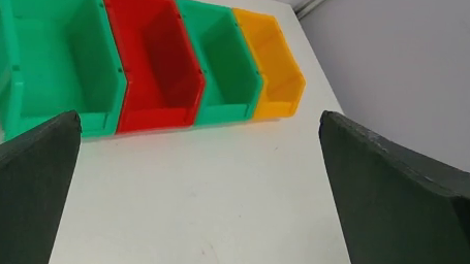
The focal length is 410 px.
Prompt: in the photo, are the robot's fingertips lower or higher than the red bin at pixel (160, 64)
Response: Lower

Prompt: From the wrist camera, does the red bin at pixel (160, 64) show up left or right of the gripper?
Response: Left

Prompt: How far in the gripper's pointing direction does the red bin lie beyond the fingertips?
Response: 11.6 inches

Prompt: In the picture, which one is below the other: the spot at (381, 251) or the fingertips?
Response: The spot at (381, 251)

